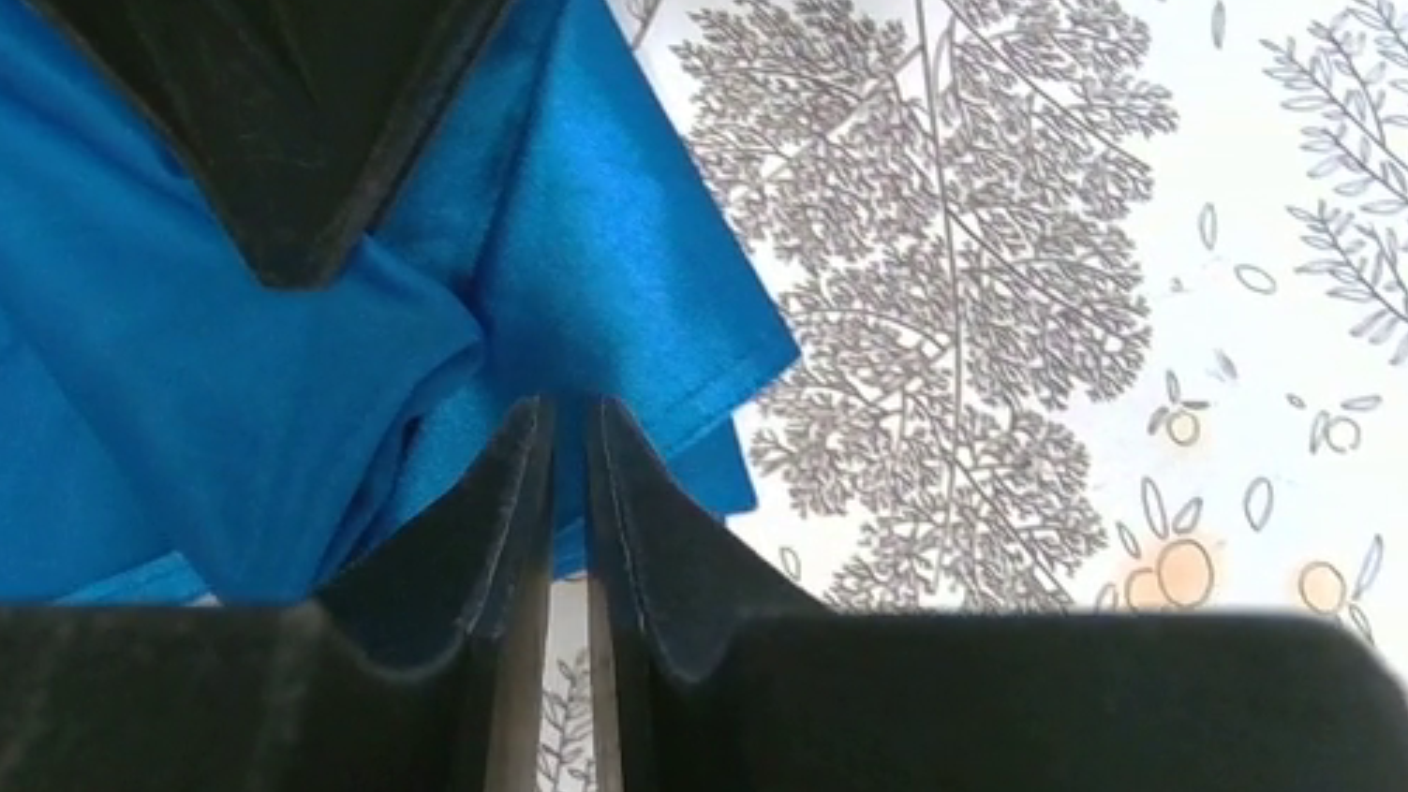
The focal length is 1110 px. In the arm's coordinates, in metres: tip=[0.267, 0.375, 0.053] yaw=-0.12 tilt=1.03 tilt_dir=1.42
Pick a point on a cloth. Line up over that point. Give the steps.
Cloth: at (35, 388)
Where the gripper would land: (561, 427)
Error right in the image ≈ -0.085 m
Error up in the image ≈ 0.006 m
Image right, in the arm's axes = (cos(yaw), sin(yaw)) = (cos(-0.12), sin(-0.12)) = (0.993, -0.120)
Image up, in the arm's axes = (-sin(yaw), cos(yaw)) = (0.120, 0.993)
Move = error right · image right + error up · image up = -0.085 · (0.993, -0.120) + 0.006 · (0.120, 0.993) = (-0.084, 0.016) m
Goal = tip + move = (0.267, 0.375) + (-0.084, 0.016) = (0.183, 0.391) m
Length of the move = √((-0.084)² + 0.016²) = 0.086 m
Lined up to begin with (within 0.02 m)? 0.086 ≥ 0.02, so no
